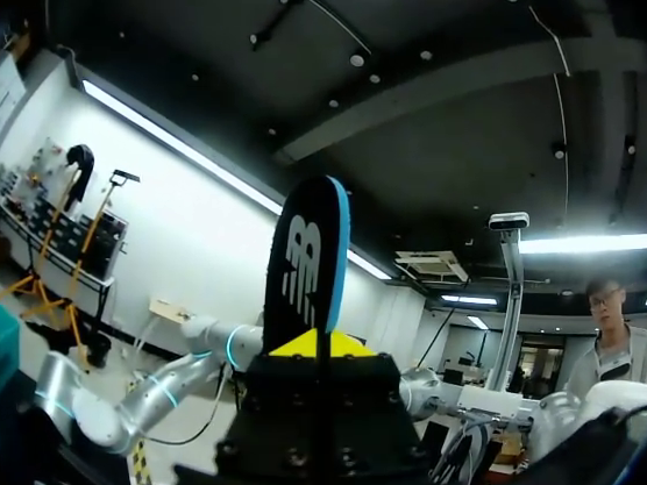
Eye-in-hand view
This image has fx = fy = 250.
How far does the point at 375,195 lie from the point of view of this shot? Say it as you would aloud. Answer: twelve feet
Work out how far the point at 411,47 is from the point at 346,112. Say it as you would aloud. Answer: three feet
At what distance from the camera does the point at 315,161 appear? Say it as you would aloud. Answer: eleven feet
